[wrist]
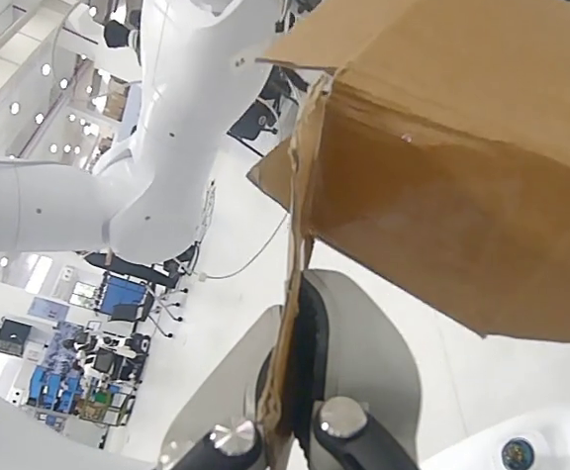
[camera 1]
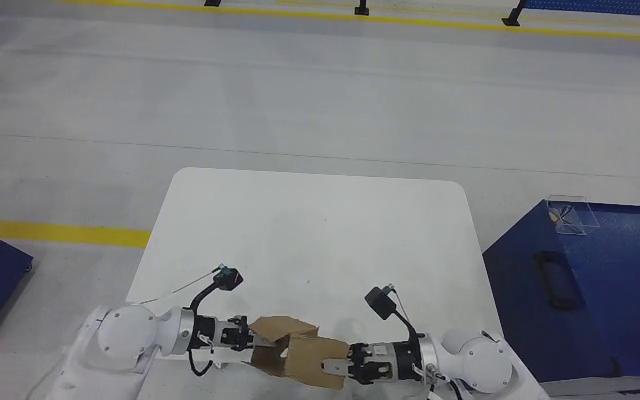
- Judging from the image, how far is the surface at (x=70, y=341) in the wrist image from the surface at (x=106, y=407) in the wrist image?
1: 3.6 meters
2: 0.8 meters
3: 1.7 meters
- 2
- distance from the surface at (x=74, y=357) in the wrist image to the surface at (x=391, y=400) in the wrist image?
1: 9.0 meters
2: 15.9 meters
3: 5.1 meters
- 3
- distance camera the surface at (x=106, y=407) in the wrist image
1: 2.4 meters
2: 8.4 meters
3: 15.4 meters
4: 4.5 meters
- 4
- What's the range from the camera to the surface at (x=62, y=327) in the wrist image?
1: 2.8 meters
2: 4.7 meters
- 2
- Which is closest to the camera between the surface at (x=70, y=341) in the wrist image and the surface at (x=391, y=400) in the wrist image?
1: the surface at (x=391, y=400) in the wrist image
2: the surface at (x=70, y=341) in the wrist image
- 1
